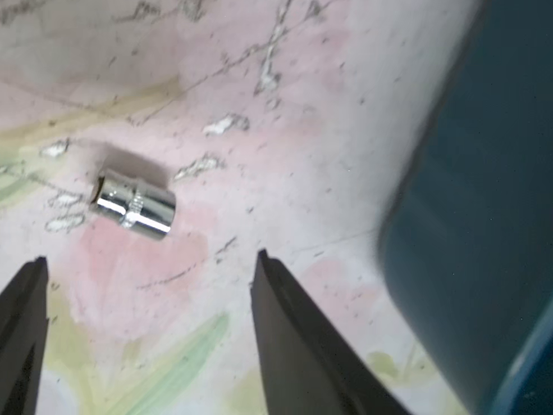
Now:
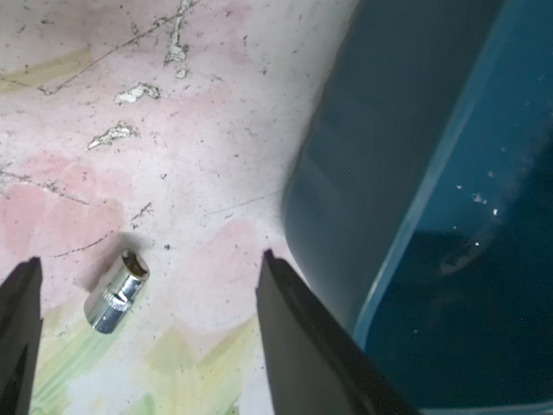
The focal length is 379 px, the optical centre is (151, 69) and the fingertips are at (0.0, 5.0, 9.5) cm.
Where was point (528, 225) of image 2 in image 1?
out of view
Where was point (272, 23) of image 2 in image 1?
[372, 49]
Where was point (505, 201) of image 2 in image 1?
out of view
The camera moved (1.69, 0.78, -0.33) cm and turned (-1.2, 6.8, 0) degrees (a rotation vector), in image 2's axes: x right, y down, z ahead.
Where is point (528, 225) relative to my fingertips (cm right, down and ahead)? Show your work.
Same point in image 1: out of view, so can't triangulate
Estimated depth: about 20.2 cm
Right of the camera: about 20.1 cm
Down from the camera: about 7.8 cm
From the fingertips = (right, down, depth) - fingertips = (20.1, 7.8, 20.2) - (0.0, 5.0, 9.5) = (20.1, 2.8, 10.7) cm
Between the fingers? no
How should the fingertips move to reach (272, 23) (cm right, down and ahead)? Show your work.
Same point in image 1: (372, 49)
Lens distortion: small
With the camera's turn undone = (372, 49) rotated by (1.2, -6.8, 0) degrees = (316, 42)
Shift in x = 316 - 272 = 44 px
Pixels from centre = 316 - 151 = 165 px
Depth = (focal length * move right - pixels from centre * move ahead) / shift = (379 * 1.69 - 165 * (-0.33)) / 44 = (640.51 - (-54.45)) / 44 = 694.96 / 44 = 15.8 cm
Right of the camera = (x - centre x) * depth / focal length = (272 - 151) * 15.8 / 379 = 5.0 cm
Down from the camera = (y - centre y) * depth / focal length = (23 - 69) * 15.8 / 379 = -1.9 cm
From the fingertips = (right, down, depth) - fingertips = (5.0, -1.9, 15.8) - (0.0, 5.0, 9.5) = (5.0, -6.9, 6.3) cm
Between the fingers? no
